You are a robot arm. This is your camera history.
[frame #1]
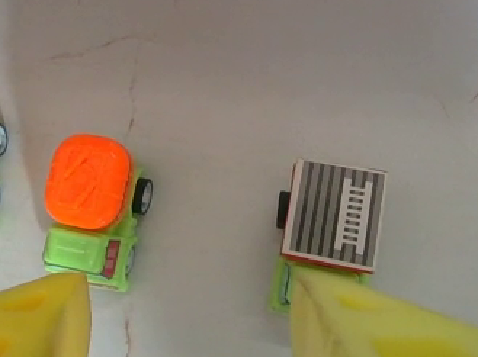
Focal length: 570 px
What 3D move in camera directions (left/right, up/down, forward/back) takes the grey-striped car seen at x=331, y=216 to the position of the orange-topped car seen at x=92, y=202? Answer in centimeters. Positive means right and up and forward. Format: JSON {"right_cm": -7.0, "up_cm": 0.1, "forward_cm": 1.6}
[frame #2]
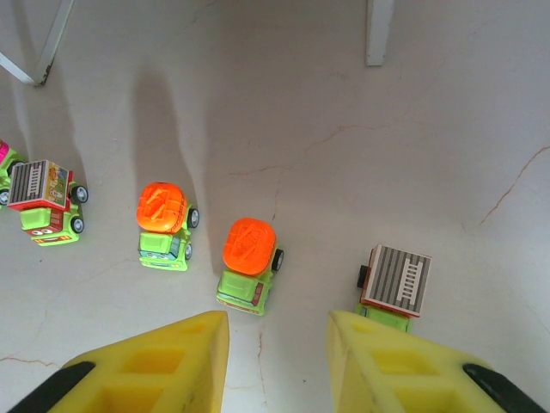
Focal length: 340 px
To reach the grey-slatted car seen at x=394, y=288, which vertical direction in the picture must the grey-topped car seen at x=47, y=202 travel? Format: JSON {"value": "down"}
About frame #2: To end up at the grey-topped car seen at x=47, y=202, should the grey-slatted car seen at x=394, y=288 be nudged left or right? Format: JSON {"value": "left"}
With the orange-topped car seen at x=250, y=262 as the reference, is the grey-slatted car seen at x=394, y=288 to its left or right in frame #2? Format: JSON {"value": "right"}
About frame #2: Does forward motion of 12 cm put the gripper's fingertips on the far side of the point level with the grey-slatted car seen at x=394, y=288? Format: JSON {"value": true}
